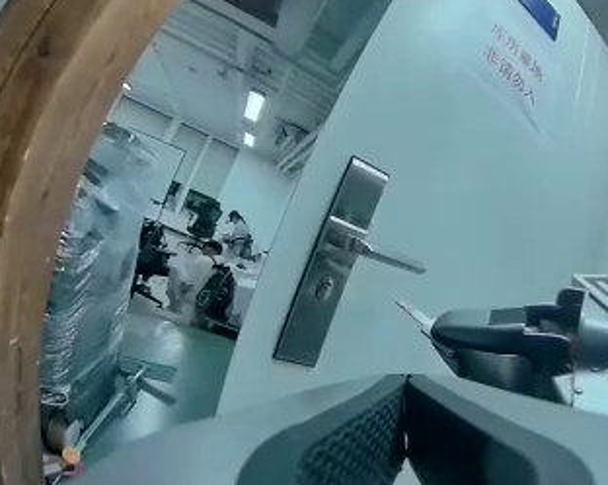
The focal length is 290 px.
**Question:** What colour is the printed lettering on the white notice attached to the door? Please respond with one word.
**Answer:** Red

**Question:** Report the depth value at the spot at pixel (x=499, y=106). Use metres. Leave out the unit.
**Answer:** 0.487

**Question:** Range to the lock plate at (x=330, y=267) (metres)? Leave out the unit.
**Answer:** 0.462

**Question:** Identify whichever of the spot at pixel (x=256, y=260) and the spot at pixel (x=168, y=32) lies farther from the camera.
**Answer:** spot at pixel (x=256, y=260)

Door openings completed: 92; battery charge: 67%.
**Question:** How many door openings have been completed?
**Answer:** 92 door openings

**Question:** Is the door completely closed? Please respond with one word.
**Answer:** No

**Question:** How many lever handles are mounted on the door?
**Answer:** There is one lever handle on the door.

